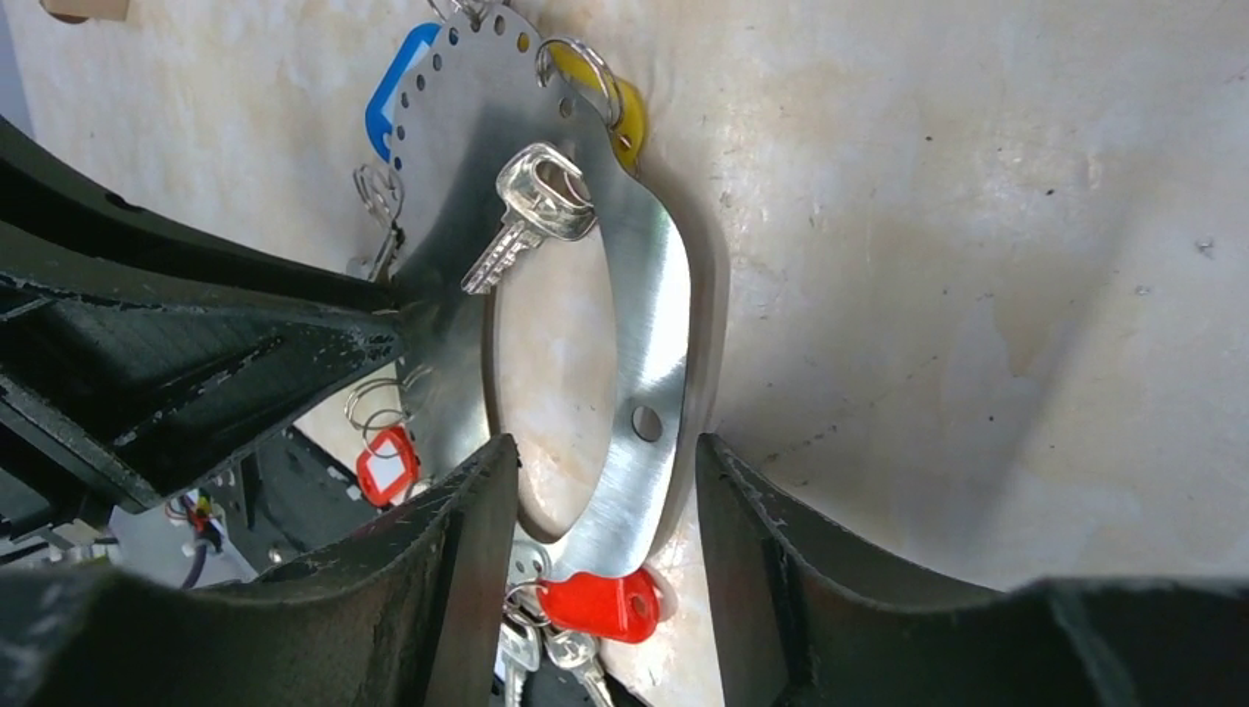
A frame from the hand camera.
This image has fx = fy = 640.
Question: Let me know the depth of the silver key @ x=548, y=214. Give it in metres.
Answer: 0.156 m

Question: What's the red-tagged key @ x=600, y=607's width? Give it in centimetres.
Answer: 1.8 cm

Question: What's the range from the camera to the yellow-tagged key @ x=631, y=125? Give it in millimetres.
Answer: 141 mm

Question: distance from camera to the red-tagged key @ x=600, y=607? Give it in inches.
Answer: 7.2 in

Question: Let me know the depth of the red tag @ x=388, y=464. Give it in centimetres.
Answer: 24.5 cm

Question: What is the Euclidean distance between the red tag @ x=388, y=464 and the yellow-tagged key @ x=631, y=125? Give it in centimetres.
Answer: 16.8 cm

